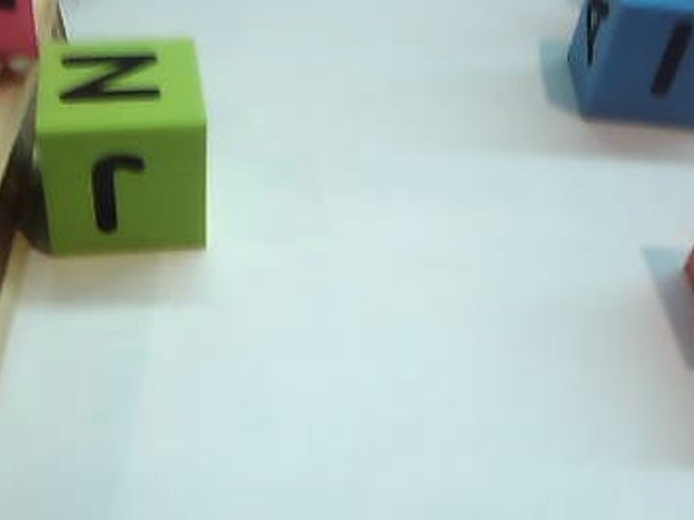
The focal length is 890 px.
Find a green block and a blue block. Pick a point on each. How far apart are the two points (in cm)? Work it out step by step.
Green block: at (119, 115), depth ≈ 26.4 cm
Blue block: at (673, 16), depth ≈ 32.1 cm
Difference across the image ≈ 19.5 cm
Depth difference = 32.1 − 26.4 = 5.7 cm
Total distance = √(difference across the image² + depth difference²) = √(19.5² + 5.7²) = 20.3 cm
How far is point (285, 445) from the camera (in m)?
0.238
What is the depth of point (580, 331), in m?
0.270
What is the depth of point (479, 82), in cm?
37.3
